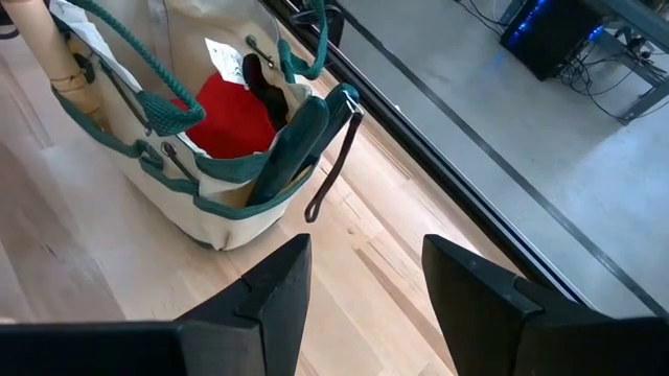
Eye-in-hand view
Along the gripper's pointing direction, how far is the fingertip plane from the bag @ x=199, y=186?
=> 87 millimetres
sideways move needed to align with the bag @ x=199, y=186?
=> 93 millimetres left
